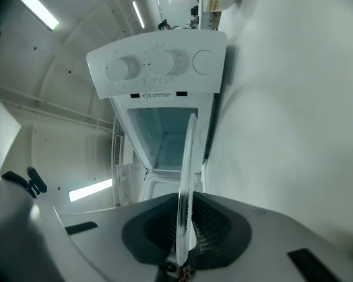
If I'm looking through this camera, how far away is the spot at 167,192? It's about 36.4 centimetres away.
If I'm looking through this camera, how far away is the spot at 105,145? It's about 290.3 centimetres away.
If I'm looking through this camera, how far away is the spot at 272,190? It's about 5.4 centimetres away.
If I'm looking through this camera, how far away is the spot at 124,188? It's about 323.9 centimetres away.
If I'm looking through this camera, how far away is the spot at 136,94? It's about 20.5 centimetres away.
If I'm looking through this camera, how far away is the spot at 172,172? It's about 41.1 centimetres away.
